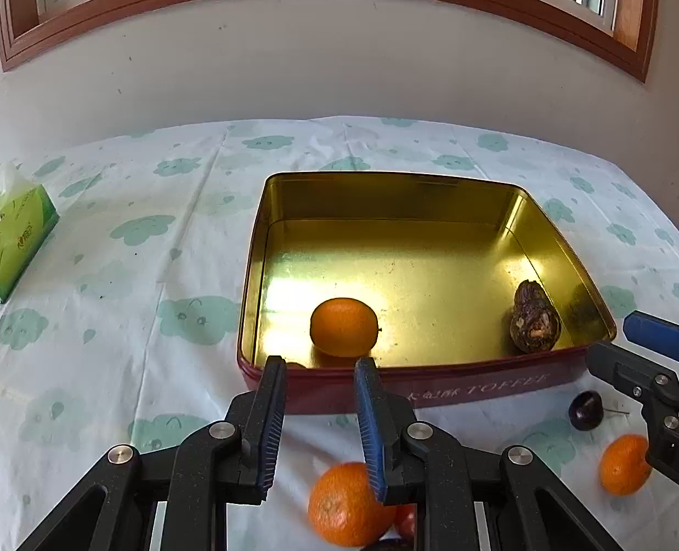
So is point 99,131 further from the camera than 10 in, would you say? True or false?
True.
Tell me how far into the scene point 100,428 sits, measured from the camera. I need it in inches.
About 6.0 in.
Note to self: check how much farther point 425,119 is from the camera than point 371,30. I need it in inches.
About 4.9 in.
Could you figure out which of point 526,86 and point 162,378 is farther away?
Point 526,86.
